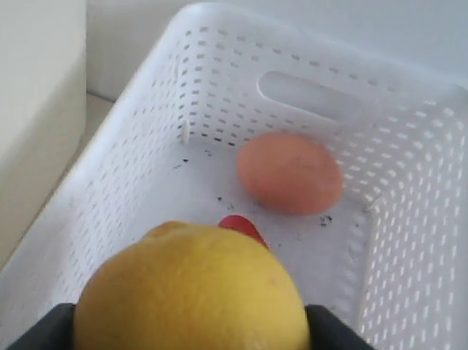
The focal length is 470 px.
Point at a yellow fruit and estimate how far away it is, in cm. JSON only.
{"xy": [192, 336], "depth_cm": 8.4}
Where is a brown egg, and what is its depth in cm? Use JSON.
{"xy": [289, 172], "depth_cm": 24.1}
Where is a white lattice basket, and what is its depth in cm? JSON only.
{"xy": [392, 259], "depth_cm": 22.6}
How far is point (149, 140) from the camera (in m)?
0.229
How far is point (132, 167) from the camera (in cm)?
21.8
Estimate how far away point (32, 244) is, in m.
0.147
